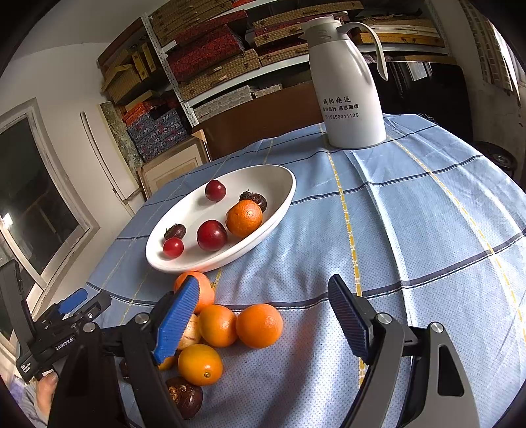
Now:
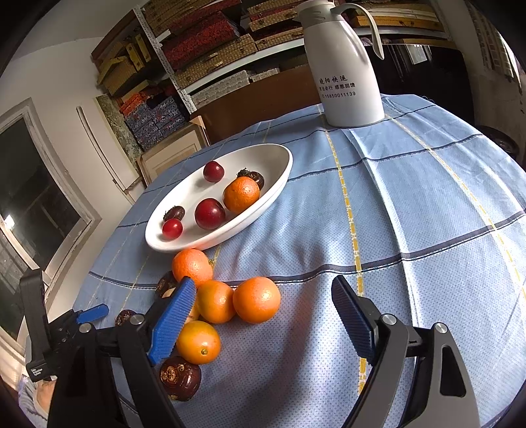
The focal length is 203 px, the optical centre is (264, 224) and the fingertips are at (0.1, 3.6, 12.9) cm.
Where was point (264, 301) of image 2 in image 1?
[266, 324]
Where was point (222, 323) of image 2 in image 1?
[224, 346]
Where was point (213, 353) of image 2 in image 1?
[216, 375]
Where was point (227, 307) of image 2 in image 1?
[229, 331]
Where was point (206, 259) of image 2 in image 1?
[207, 282]
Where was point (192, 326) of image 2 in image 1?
[194, 349]
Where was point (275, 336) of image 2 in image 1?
[277, 361]
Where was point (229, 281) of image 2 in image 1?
[230, 305]
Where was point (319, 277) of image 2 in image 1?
[320, 304]
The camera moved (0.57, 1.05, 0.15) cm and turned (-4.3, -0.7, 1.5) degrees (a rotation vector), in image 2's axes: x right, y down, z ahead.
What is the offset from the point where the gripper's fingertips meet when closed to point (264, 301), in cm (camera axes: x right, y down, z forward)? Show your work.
Match in image 1: (266, 324)
Lens distortion: small
Corrected for the turn = (266, 324) rotated by (4.3, 0.7, -1.5) degrees = (271, 306)
Disparity in x = 271 - 264 = 7 px, too small to triangulate
Depth ~ 13.7 cm
Right of the camera ~ 0.0 cm
Down from the camera ~ 5.5 cm
From the fingertips = (right, down, depth) - fingertips = (0.0, 5.5, 13.7) - (0.1, 3.6, 12.9) = (-0.1, 1.9, 0.8) cm
Between the fingers? no
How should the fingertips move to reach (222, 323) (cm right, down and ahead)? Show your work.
Match in image 1: (224, 346)
Lens distortion: too large to triangulate
Depth ~ 15.2 cm
Right of the camera ~ -3.6 cm
Down from the camera ~ 8.2 cm
From the fingertips = (right, down, depth) - fingertips = (-3.6, 8.2, 15.2) - (0.1, 3.6, 12.9) = (-3.7, 4.6, 2.3) cm
Between the fingers? no
